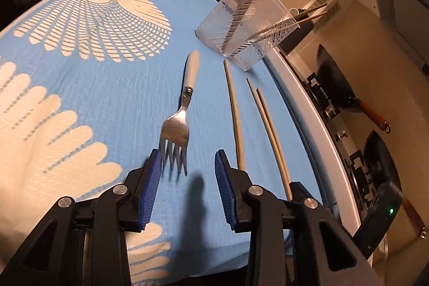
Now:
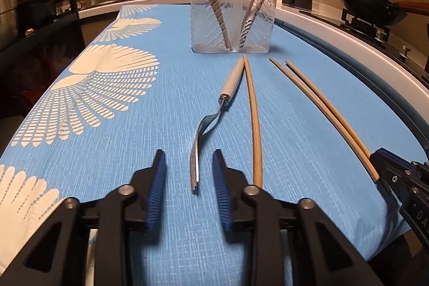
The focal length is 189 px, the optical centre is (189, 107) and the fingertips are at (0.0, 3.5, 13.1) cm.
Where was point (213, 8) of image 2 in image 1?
[234, 18]
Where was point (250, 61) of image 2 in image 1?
[231, 70]
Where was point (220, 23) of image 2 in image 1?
[230, 31]
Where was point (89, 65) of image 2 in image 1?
out of view
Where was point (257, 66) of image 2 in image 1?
[237, 78]
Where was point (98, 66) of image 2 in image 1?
out of view
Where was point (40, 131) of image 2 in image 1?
[55, 35]
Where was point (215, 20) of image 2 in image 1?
[228, 27]
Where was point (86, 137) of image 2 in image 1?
[107, 67]
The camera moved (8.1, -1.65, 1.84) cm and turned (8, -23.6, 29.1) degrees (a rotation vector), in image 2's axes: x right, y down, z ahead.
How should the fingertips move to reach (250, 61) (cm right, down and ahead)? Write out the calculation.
In image 1: (231, 70)
Lens distortion: small
Without the rotation = (231, 70) rotated by (-8, 23.6, -29.1) degrees = (298, 53)
Parallax in x = 298 − 250 = 48 px
Pixels from centre = 298 − 189 = 109 px
Depth = (focal length × move right − pixels from centre × move ahead) / parallax = (189 × 8.1 − 109 × 1.84) / 48 = (1530.9 − 200.56) / 48 = 1330.34 / 48 = 27.7 cm
Right of the camera ≈ 9.5 cm
Down from the camera ≈ -7.1 cm
Offset = (right, down, depth) − fingertips = (9.5, -7.1, 27.7) − (0.0, 3.5, 13.1) = (9.5, -10.6, 14.6) cm
Would closing now pinch that exact spot? no
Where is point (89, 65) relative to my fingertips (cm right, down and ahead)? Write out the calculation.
In image 1: out of view, so can't triangulate
Estimated depth ≈ 26.0 cm
Right of the camera ≈ -15.6 cm
Down from the camera ≈ -6.6 cm
Offset = (right, down, depth) − fingertips = (-15.6, -6.6, 26.0) − (0.0, 3.5, 13.1) = (-15.6, -10.1, 12.9) cm
Would closing now pinch that exact spot? no
